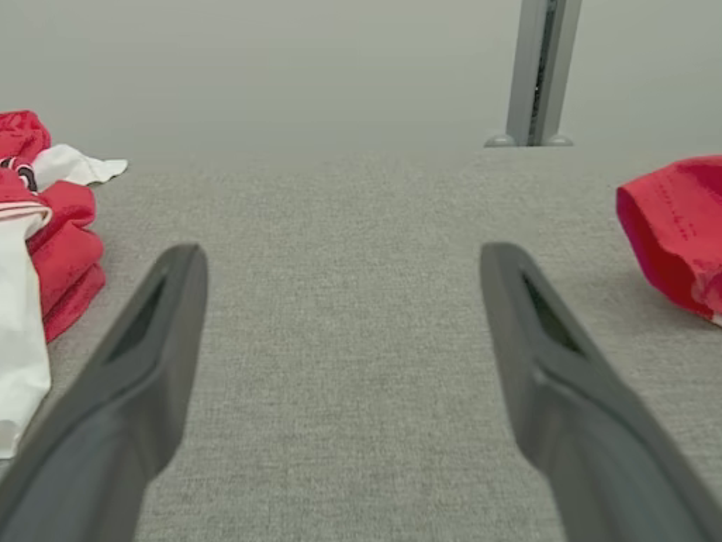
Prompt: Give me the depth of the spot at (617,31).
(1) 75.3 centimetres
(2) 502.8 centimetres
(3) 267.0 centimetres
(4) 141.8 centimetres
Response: 1

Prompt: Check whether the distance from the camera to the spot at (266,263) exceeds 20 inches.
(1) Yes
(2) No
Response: 2

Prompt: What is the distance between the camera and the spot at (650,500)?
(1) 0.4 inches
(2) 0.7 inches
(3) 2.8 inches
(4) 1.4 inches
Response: 3

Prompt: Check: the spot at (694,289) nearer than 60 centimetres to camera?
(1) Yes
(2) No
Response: 1

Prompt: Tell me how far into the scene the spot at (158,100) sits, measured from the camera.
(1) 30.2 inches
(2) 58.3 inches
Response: 1

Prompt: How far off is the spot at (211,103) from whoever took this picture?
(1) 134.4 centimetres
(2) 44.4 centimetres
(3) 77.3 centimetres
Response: 3

